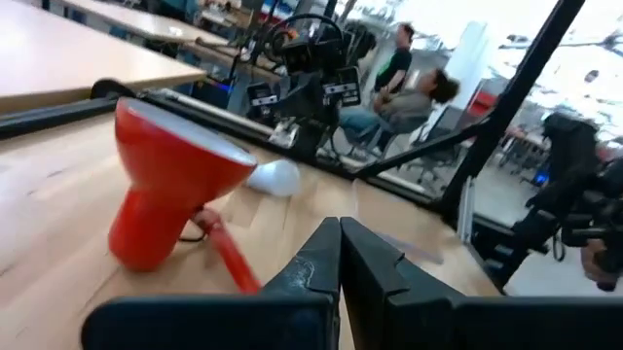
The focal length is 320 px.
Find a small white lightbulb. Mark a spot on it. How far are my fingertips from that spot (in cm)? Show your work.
Where the fingertips would meet: pixel (342, 233), depth ≈ 11.0 cm
Small white lightbulb: pixel (275, 177), depth ≈ 51.5 cm
Forward = object depth − fingertip depth = 51.5 − 11.0 = 40.5 cm
Right of the fingertips ≈ -7.1 cm
Down from the fingertips ≈ -2.0 cm
Straight-line distance = √(forward² + right² + down²) = √(40.5² + (-7.1)² + (-2.0)²) = 41.2 cm
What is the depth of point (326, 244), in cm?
8.2
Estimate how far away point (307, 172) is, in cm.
67.8
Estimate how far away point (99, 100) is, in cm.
57.7
